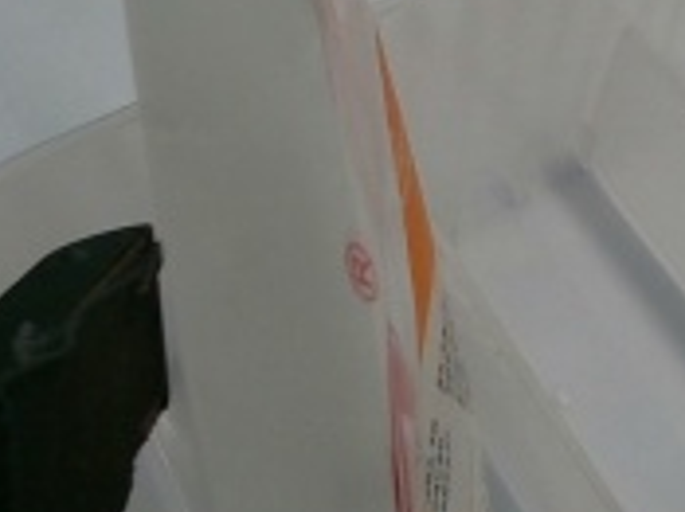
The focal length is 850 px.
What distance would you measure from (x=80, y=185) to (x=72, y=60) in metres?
0.14

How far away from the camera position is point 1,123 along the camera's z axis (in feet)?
0.94

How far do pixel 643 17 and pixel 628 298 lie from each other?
80 mm

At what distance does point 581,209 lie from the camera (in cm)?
25.6

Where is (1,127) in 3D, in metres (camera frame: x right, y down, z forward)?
(-0.111, -0.043, 0.287)

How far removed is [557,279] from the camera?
246mm

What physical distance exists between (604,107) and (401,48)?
77 mm

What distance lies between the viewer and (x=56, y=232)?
0.18 metres

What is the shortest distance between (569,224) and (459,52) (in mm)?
79

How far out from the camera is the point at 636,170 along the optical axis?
0.776 ft

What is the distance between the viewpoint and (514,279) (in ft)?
0.81

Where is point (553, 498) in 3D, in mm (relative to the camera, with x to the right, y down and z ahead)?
(55, 63, 219)

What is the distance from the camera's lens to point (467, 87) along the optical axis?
0.693 ft

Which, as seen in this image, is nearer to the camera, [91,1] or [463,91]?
[463,91]

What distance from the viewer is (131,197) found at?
0.608 ft

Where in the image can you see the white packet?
(256, 244)
